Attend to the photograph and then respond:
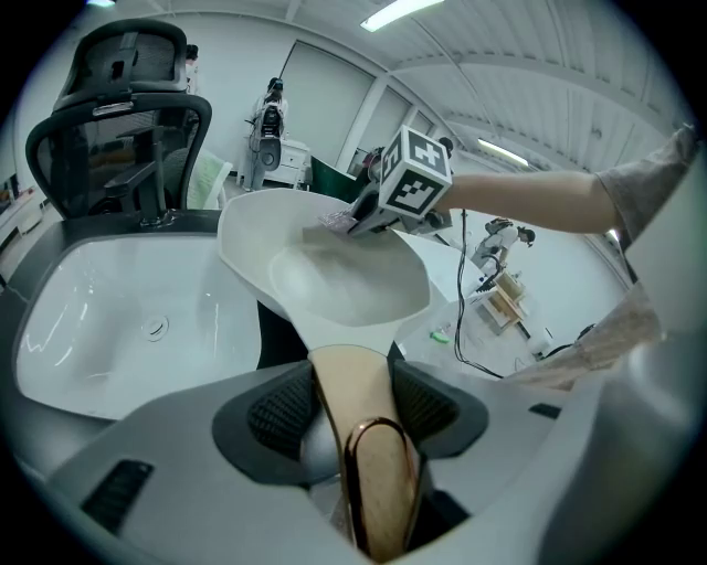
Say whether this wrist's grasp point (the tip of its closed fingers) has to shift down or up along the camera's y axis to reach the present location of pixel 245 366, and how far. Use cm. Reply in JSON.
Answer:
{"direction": "down", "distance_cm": 4.7}

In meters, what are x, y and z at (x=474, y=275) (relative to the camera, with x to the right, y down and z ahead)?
(0.805, -0.034, 0.944)

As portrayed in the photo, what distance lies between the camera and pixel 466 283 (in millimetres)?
946

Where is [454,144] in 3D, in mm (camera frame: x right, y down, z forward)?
(2712, -3598, 3216)

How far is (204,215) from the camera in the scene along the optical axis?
27.8 centimetres

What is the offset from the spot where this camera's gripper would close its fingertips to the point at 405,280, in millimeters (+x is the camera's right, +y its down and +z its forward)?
(85, -53, 164)

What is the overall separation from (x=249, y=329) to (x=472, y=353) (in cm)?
219.5

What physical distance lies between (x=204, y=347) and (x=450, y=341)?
76.36 inches

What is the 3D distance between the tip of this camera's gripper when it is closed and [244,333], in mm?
167

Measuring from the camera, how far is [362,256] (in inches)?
12.70

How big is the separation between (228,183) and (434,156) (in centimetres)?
310.8

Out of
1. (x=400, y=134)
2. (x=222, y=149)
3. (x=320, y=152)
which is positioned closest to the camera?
(x=400, y=134)

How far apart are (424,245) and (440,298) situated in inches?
26.46

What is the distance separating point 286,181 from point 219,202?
222.3 cm

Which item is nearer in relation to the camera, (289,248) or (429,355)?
(289,248)

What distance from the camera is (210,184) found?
0.548 m

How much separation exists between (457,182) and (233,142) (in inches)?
133.72

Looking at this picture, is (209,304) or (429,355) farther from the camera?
(429,355)

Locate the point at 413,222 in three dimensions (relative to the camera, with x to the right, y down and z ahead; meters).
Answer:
(0.088, -0.082, 0.219)

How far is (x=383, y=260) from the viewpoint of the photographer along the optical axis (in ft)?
1.014

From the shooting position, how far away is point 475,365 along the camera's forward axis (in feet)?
4.741

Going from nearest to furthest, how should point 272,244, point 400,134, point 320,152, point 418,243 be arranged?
point 400,134
point 272,244
point 418,243
point 320,152

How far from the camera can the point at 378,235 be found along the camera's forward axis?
0.313 metres

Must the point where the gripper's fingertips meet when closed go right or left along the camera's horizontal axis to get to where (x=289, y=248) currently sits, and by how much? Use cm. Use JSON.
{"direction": "left", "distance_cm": 12.4}

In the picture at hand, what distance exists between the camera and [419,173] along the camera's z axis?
146 mm

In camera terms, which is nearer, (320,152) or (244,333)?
(244,333)

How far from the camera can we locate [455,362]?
4.652 feet
